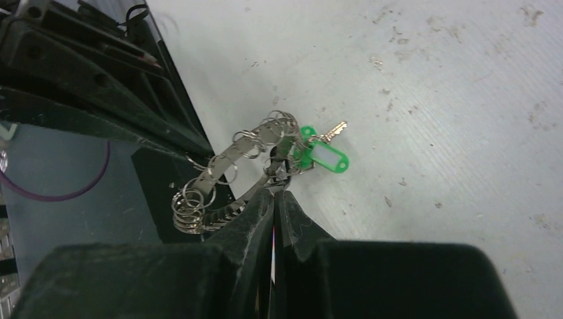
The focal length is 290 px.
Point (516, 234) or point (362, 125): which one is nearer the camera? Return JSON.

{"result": "point (516, 234)"}

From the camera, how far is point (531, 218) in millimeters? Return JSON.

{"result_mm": 238}

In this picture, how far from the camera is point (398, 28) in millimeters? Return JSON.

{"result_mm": 302}

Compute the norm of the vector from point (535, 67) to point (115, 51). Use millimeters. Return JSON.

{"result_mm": 340}

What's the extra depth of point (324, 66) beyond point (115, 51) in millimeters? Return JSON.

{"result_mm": 139}

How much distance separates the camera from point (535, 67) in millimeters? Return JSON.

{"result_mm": 249}

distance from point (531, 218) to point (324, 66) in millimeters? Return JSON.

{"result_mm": 243}

